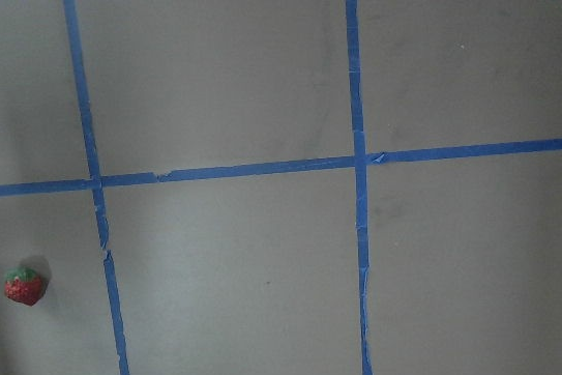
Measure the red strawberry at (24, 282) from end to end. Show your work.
Real size: about 3.1 cm
Edge pixels: (19, 301), (29, 268)
Size in the image = sqrt((29 - 19)^2 + (301 - 268)^2) = 34 px
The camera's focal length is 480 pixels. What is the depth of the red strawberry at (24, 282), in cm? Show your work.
Distance = focal length * real size / size in the image = 480 * 3.1 / 34 = 43.8 cm
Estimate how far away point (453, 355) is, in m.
0.477
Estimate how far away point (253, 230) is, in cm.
45.1
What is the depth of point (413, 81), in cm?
41.9
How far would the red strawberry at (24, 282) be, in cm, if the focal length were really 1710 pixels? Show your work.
Distance = focal length * real size / size in the image = 1710 * 3.1 / 34 = 155.9 cm
